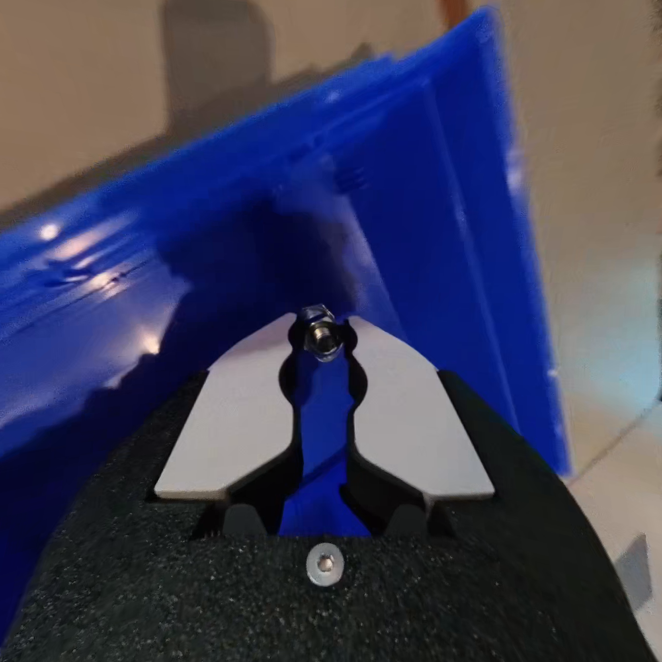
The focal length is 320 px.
From the look of it, the surface at (299, 43) is 16.8 cm from the camera.
From where the picture was taken, the surface at (118, 401) is about 17.2 cm away.
Seen from the camera, the surface at (337, 650) lies at a depth of 3.9 cm.
The surface at (458, 134) sits 11.8 cm from the camera.
The surface at (552, 62) is at a depth of 22.8 cm.
